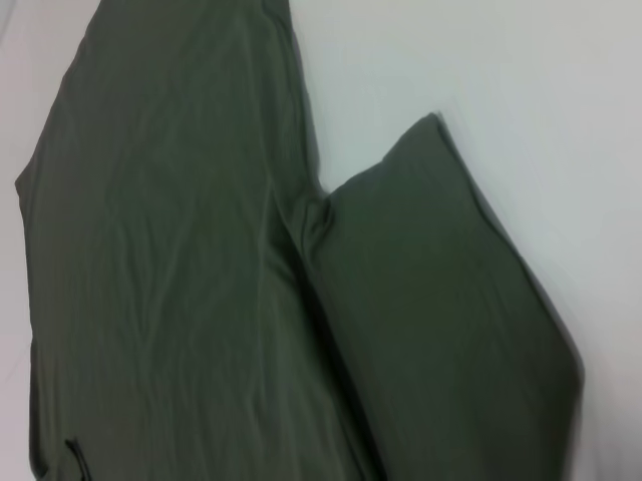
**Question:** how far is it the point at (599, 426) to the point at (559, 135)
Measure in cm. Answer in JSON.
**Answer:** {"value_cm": 10.8}

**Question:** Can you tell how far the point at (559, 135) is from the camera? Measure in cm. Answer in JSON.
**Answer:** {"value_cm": 23.5}

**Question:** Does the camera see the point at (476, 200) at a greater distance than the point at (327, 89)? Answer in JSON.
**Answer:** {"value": false}

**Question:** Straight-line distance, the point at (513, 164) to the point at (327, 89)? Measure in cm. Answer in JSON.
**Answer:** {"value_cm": 13.2}

